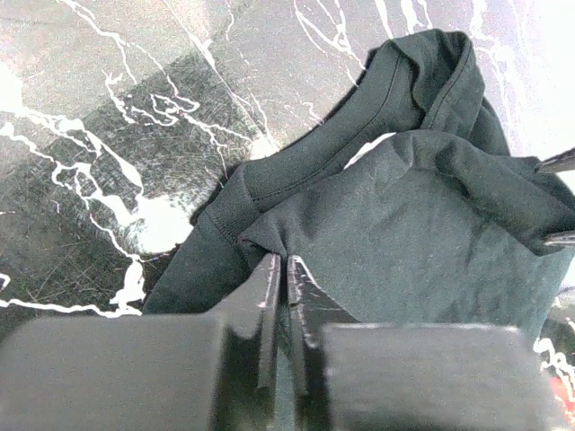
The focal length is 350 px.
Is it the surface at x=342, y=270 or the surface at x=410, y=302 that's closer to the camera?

surface at x=342, y=270

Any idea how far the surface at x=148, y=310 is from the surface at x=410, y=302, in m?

0.148

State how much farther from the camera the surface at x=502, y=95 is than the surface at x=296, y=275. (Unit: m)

0.188

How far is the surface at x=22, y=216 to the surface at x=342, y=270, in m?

0.140

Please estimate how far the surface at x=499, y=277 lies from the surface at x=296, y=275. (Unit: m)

0.191

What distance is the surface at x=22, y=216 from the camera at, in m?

0.128

